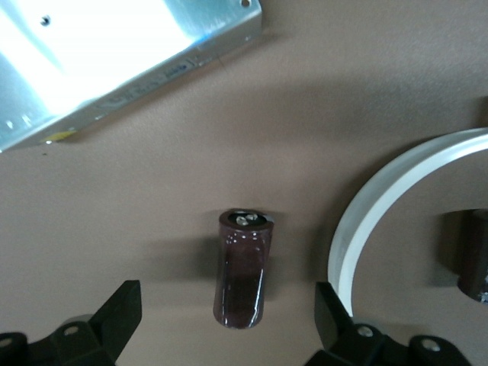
What is the distance between the silvery metal plate @ (114,61) and the dark brown capacitor @ (245,268), measured point to point? (Unit: metres) Just the number.
0.113

I'm about to grab the dark brown capacitor. How wide is it? (Unit: metres) Just the number.
0.025

What's the z-distance of the silvery metal plate from the camera? (Unit: metres) Just the number.
0.118

I need the length of the dark brown capacitor. (Unit: metres) Just the number.
0.066

